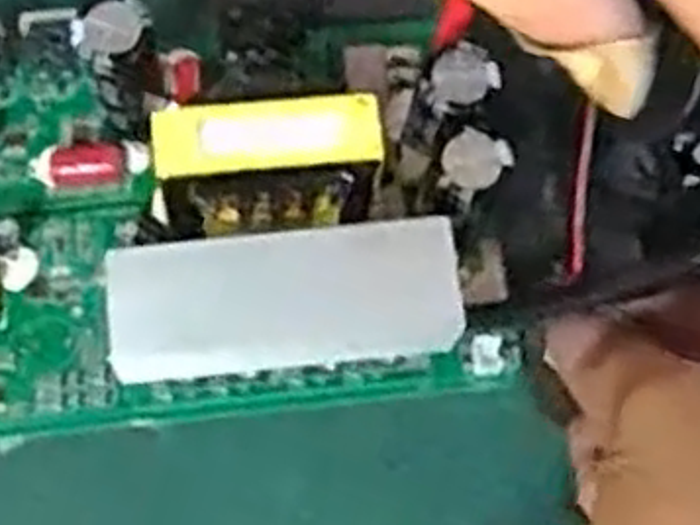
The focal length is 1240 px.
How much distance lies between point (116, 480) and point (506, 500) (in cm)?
9.1

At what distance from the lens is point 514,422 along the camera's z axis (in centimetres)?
29.5

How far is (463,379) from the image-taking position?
0.963ft

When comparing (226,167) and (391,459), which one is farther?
(391,459)

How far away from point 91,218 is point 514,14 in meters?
0.120

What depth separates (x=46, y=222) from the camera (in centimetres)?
29.7

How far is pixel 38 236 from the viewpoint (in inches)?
11.64

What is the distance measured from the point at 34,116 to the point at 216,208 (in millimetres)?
74

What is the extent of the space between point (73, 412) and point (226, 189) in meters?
0.069

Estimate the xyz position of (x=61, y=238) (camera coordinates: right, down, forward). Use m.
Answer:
(-0.070, -0.006, 0.296)

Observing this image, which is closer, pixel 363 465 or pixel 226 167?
pixel 226 167

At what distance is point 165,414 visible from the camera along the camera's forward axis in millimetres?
286

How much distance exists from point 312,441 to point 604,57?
0.116m

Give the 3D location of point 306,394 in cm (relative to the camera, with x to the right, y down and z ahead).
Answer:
(-1.0, 3.1, 29.0)

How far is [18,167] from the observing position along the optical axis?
300 millimetres

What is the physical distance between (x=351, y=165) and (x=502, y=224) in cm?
6.4

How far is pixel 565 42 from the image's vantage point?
234 millimetres

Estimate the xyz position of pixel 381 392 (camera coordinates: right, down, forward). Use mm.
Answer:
(7, 31, 292)

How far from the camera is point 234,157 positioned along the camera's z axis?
0.254 metres

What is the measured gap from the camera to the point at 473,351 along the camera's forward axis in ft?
0.962
